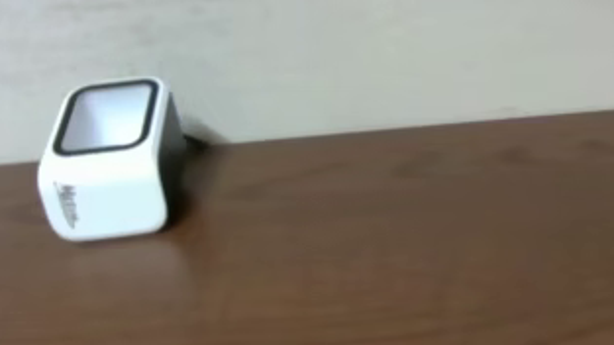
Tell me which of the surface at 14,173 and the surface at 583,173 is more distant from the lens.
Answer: surface at 14,173
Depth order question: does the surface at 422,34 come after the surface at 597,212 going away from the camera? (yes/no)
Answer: Yes
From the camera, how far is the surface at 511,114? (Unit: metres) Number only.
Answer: 0.596
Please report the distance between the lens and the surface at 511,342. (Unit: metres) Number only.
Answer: 0.328
